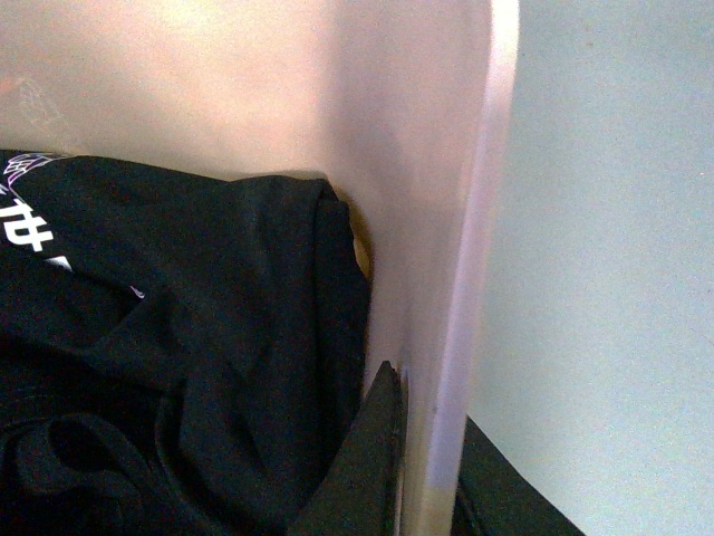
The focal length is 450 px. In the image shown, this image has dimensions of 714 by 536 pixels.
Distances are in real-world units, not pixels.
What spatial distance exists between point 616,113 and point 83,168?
1.216ft

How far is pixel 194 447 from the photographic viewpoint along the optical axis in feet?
0.62

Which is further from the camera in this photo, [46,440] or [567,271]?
[567,271]

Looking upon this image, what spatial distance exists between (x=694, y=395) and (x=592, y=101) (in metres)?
0.23

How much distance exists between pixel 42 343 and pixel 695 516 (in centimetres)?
42.4

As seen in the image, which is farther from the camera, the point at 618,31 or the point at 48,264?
the point at 618,31

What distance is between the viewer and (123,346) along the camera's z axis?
214 mm

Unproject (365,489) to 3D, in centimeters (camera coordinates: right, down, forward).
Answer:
(0.1, 3.2, 6.5)

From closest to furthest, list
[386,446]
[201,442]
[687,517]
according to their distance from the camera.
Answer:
[386,446], [201,442], [687,517]

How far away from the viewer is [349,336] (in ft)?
0.61

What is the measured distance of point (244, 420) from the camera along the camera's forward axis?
184 mm

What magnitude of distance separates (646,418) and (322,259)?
27.6cm

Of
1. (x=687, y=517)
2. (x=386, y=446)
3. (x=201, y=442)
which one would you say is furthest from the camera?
(x=687, y=517)

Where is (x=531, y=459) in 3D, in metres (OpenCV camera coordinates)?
(0.120, 0.129, 0.305)

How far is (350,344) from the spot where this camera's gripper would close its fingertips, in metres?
0.09

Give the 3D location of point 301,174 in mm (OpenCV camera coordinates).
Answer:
(-26, -46, 207)

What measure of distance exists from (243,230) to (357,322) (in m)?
0.07

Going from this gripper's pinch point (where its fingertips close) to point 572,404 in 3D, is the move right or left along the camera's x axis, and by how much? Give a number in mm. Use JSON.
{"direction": "right", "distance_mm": 145}

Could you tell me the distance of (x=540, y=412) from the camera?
0.31 m

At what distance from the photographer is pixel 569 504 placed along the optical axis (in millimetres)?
302

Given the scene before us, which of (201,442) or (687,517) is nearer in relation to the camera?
(201,442)

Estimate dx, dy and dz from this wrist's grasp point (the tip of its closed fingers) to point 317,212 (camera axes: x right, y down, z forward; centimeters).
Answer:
(-2.6, -5.0, 9.9)

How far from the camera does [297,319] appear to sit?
0.18 m

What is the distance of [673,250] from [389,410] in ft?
1.14

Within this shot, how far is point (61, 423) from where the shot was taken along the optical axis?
7.92 inches

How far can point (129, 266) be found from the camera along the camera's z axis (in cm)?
22.4

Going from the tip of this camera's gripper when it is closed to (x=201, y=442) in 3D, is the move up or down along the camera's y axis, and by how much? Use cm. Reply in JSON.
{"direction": "down", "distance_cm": 5.0}
